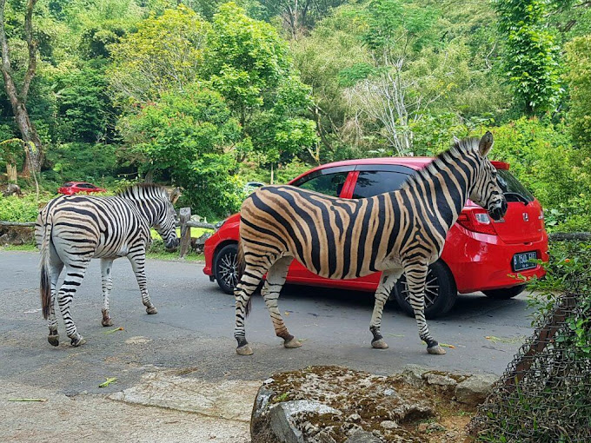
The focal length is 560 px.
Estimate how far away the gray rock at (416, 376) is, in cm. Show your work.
Edge pixels: (401, 373), (424, 381)
Physical size ≈ 17.1 cm
Size in the image = √((424 − 401)² + (381 − 373)²) = 24 px
Distance = focal length × physical size / size in the image = 560 × 17.1 / 24 = 399.0 cm
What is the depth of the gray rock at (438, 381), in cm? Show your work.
Edge pixels: (424, 374), (455, 386)
Physical size ≈ 22.2 cm
Size in the image = √((455 − 424)² + (386 − 374)²) = 33 px
Distance = focal length × physical size / size in the image = 560 × 22.2 / 33 = 376.7 cm
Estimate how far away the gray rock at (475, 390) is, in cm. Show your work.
Edge pixels: (455, 400), (497, 378)
Physical size ≈ 30.5 cm
Size in the image = √((497 − 455)² + (400 − 378)²) = 47 px
Distance = focal length × physical size / size in the image = 560 × 30.5 / 47 = 363.4 cm
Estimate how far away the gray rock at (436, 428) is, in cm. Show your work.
Edge pixels: (425, 428), (445, 427)
Physical size ≈ 11.4 cm
Size in the image = √((445 − 425)² + (428 − 427)²) = 20 px
Distance = focal length × physical size / size in the image = 560 × 11.4 / 20 = 319.2 cm
